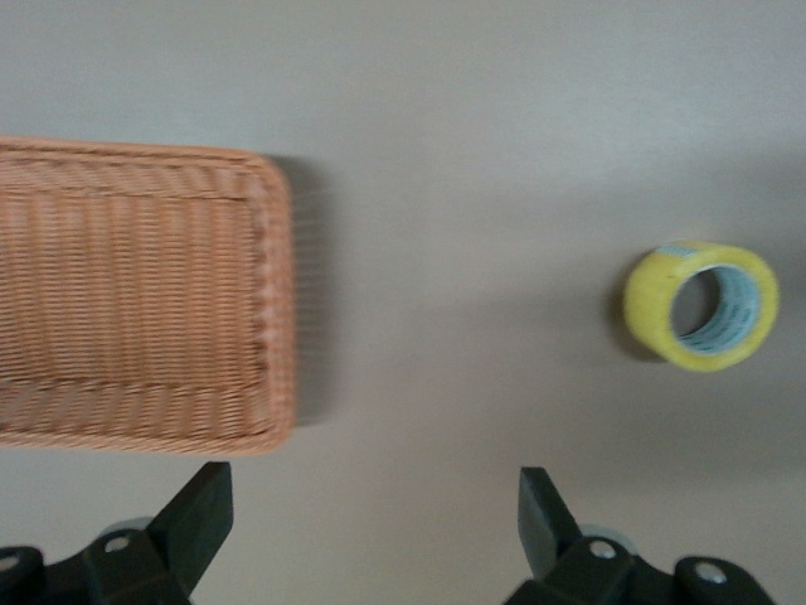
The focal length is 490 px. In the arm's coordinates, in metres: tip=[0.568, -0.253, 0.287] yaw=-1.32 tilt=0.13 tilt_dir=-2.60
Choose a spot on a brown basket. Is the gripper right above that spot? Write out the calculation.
Brown basket: pixel (146, 276)
Spot straight below the gripper: (383, 310)
Offset right in the picture ≈ -0.206 m
Offset up in the picture ≈ 0.038 m
Picture right, in the arm's axes = (cos(yaw), sin(yaw)) = (cos(-1.32), sin(-1.32)) = (0.248, -0.969)
Picture up, in the arm's axes = (-sin(yaw), cos(yaw)) = (0.969, 0.248)
Move = offset right · picture right + offset up · picture up = -0.206 · (0.248, -0.969) + 0.038 · (0.969, 0.248) = (-0.014, 0.209) m
New position = tip + move = (0.568, -0.253) + (-0.014, 0.209) = (0.554, -0.044) m
Length of the move = √((-0.014)² + 0.209²) = 0.209 m
Lined up (within 0.02 m)? 0.209 ≥ 0.02, so no
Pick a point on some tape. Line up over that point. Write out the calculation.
Tape: pixel (743, 320)
Spot straight below the gripper: (383, 310)
Offset right in the picture ≈ 0.312 m
Offset up in the picture ≈ -0.011 m
Picture right, in the arm's axes = (cos(yaw), sin(yaw)) = (cos(-1.32), sin(-1.32)) = (0.248, -0.969)
Picture up, in the arm's axes = (-sin(yaw), cos(yaw)) = (0.969, 0.248)
Move = offset right · picture right + offset up · picture up = 0.312 · (0.248, -0.969) + (-0.011) · (0.969, 0.248) = (0.067, -0.305) m
New position = tip + move = (0.568, -0.253) + (0.067, -0.305) = (0.635, -0.558) m
Length of the move = √(0.067² + (-0.305)²) = 0.312 m
Lined up before moving (within 0.02 m)? 0.312 ≥ 0.02, so no
